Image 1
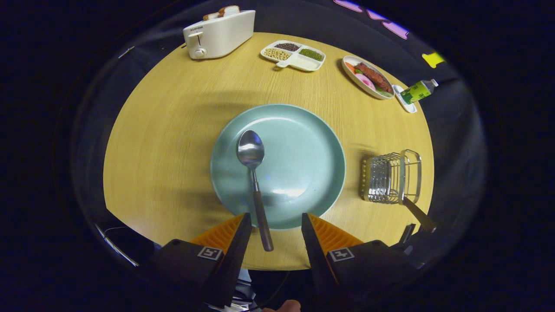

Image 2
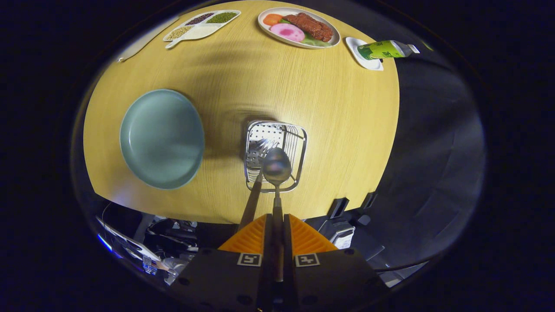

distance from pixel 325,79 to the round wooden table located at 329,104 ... 6.6 centimetres
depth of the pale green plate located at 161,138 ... 19.4 centimetres
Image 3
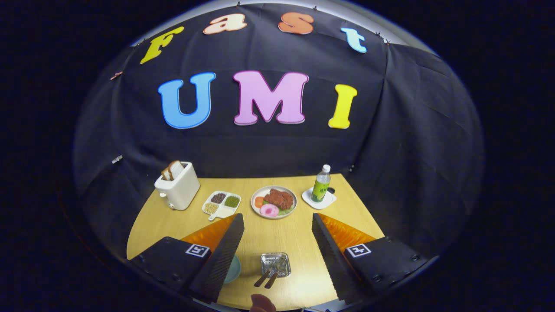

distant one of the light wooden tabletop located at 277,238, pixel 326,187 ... pixel 326,187
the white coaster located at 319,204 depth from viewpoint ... 57.2 centimetres
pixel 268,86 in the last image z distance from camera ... 57.3 centimetres
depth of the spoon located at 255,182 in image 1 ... 20.2 centimetres
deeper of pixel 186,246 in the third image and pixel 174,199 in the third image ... pixel 174,199 in the third image
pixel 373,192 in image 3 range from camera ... 92.1 centimetres
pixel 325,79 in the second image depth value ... 24.1 centimetres
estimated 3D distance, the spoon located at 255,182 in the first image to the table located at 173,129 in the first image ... 19.1 centimetres
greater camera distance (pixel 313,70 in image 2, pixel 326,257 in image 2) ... pixel 313,70 in image 2
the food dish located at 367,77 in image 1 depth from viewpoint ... 28.7 centimetres
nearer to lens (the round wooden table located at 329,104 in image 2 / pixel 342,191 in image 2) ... the round wooden table located at 329,104 in image 2
